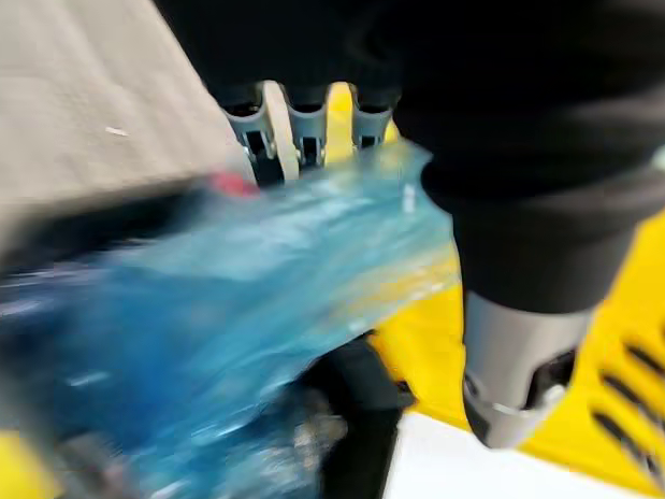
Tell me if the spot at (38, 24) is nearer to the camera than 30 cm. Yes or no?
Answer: No.
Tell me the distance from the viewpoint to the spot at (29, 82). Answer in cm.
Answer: 59.3 cm.
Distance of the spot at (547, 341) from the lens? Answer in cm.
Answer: 7.2 cm.
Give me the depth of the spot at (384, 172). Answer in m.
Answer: 0.096 m.
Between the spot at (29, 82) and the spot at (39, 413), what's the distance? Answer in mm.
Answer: 697 mm.
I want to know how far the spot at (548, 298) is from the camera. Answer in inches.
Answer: 2.6 in.
